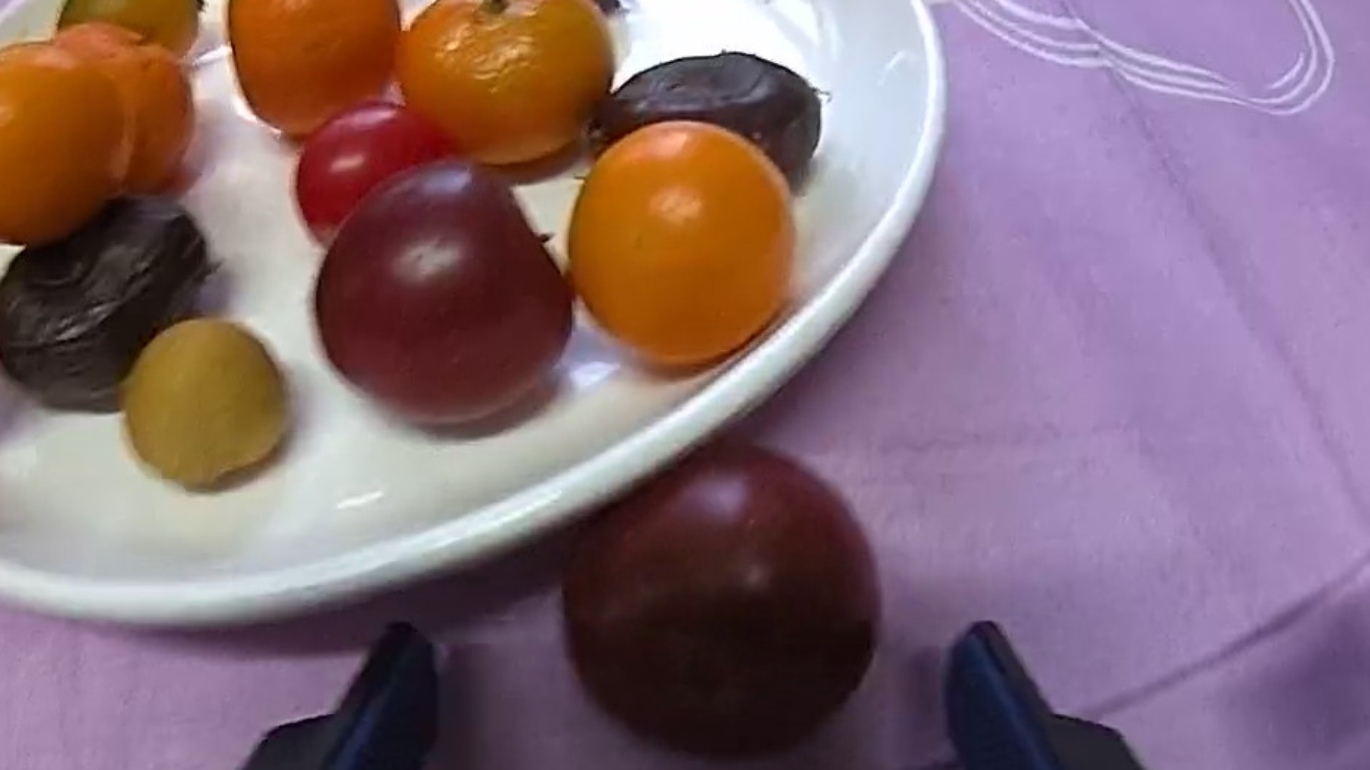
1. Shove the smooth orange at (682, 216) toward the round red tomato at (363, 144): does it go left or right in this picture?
left
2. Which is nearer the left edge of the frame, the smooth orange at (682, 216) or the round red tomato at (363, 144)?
the round red tomato
